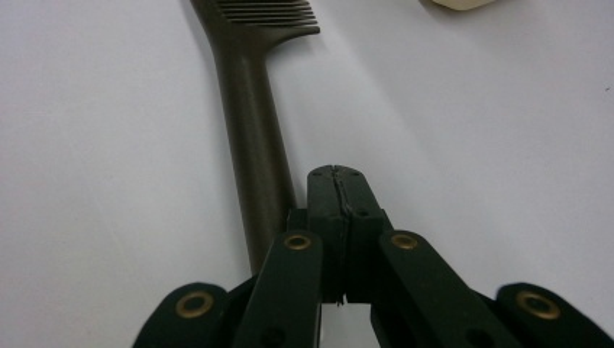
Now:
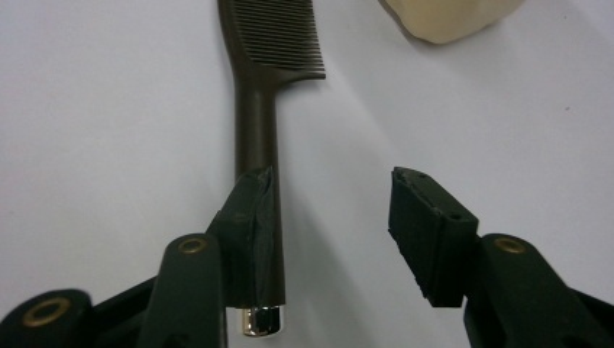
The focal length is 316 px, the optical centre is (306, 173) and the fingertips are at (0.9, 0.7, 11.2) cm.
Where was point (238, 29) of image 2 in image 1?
out of view
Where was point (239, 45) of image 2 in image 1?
[212, 7]
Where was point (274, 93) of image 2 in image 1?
[263, 57]
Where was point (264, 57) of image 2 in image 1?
[243, 16]
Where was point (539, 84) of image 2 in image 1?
[574, 61]
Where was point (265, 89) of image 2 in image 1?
[252, 53]
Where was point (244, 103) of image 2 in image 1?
[229, 73]
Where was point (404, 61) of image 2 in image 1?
[419, 30]
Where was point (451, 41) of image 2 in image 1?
[473, 8]
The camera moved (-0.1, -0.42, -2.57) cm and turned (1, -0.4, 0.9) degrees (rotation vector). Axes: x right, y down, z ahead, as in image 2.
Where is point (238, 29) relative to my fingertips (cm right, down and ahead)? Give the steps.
Same point in image 1: out of view, so can't triangulate
Estimated depth ≈ 15.5 cm
Right of the camera = (x - centre x) × depth / focal length = (238 - 306) × 15.5 / 316 = -3.3 cm
Down from the camera = (y - centre y) × depth / focal length = (29 - 173) × 15.5 / 316 = -7.1 cm
From the fingertips = (right, down, depth) - fingertips = (-3.3, -7.1, 15.5) - (0.9, 0.7, 11.2) = (-4.2, -7.8, 4.3) cm
Would the fingertips close on that exact spot? no
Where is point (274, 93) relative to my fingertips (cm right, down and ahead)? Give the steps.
Same point in image 1: (263, 57)
Lens distortion: small
With the camera's turn undone = (263, 57) rotated by (-1, 0.4, -0.9) degrees = (264, 64)
Shift in y = 64 - 93 = -29 px
Pixels from centre = 64 - 173 = -109 px
Depth = (focal length × move down - pixels from centre × move ahead) / shift = (316 × (-0.42) - (-109) × (-2.57)) / (-29) = (-132.72 - 280.13) / (-29) = -412.85 / (-29) = 14.2 cm
Right of the camera = (x - centre x) × depth / focal length = (274 - 306) × 14.2 / 316 = -1.4 cm
Down from the camera = (y - centre y) × depth / focal length = (93 - 173) × 14.2 / 316 = -3.6 cm
From the fingertips = (right, down, depth) - fingertips = (-1.4, -3.6, 14.2) - (0.9, 0.7, 11.2) = (-2.3, -4.3, 3.0) cm
Would the fingertips close on that exact spot? no
